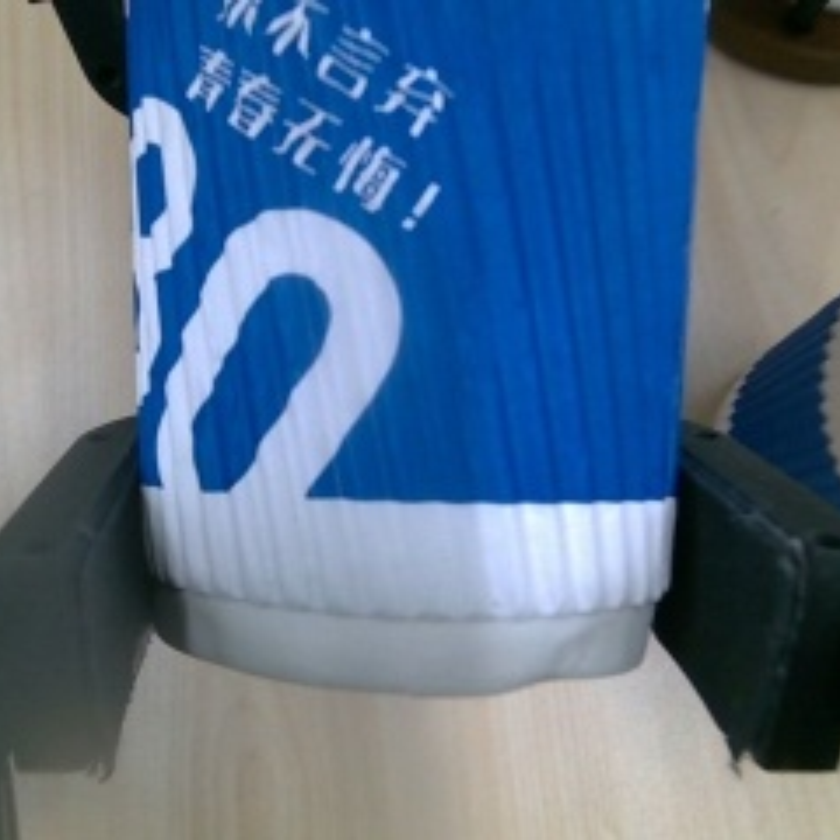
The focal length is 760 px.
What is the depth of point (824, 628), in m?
0.07
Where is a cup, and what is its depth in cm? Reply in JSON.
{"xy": [414, 162], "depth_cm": 6.4}
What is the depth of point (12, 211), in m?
0.23
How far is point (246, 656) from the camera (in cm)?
7.3
